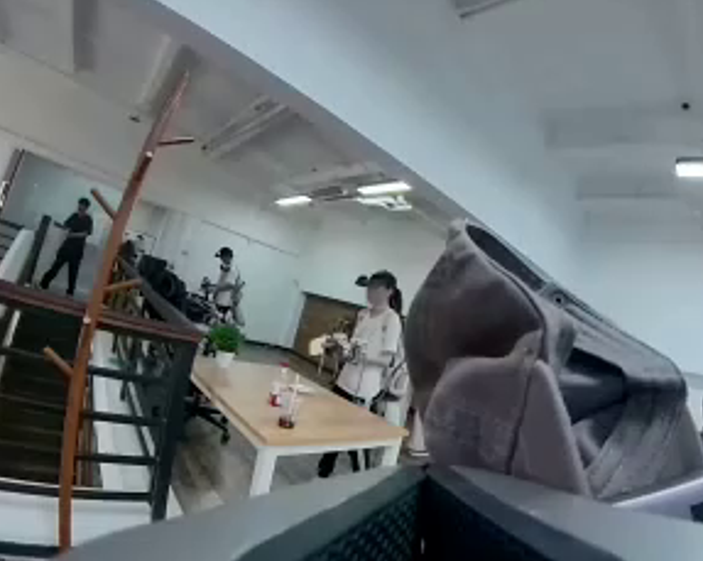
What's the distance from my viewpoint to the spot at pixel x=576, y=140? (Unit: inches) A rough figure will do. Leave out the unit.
114

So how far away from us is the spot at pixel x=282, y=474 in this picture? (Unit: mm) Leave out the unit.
2442

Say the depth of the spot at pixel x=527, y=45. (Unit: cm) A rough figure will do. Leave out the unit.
224

